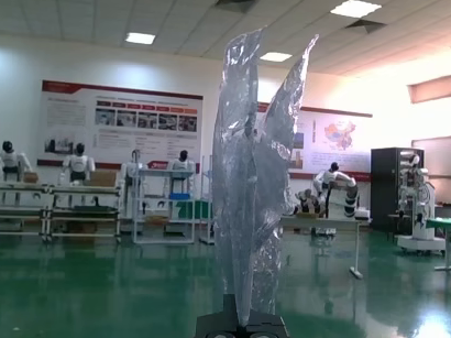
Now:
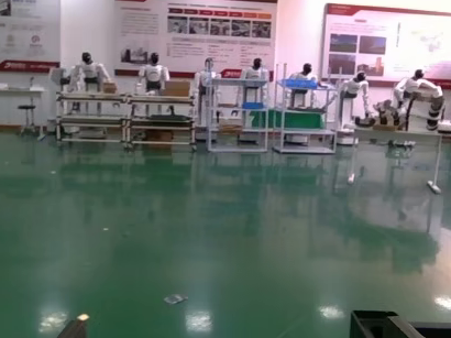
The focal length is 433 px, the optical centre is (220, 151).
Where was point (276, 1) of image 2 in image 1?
[202, 98]
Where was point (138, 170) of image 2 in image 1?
[56, 264]
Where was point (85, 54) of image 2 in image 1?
[6, 143]
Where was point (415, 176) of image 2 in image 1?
[338, 263]
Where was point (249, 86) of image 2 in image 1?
[175, 177]
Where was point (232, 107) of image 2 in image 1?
[159, 198]
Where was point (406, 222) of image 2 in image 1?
[333, 311]
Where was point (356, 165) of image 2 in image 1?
[282, 255]
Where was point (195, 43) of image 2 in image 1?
[122, 135]
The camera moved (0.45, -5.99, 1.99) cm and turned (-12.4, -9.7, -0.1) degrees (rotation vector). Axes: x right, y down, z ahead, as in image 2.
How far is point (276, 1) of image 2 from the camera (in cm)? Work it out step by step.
Match in image 1: (202, 98)
Lens distortion: small
Corrected for the turn = (202, 98) rotated by (12.4, 9.7, 0.1) degrees = (277, -2)
Parallax in y = -2 - 1 = -3 px, too small to triangulate
Depth ≈ 810.2 cm
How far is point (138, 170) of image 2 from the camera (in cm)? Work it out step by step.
Match in image 1: (56, 264)
Lens distortion: small
Corrected for the turn = (56, 264) rotated by (12.4, 9.7, 0.1) degrees = (139, 165)
Parallax in y = 165 - 170 = -5 px, too small to triangulate
Depth ≈ 523.1 cm
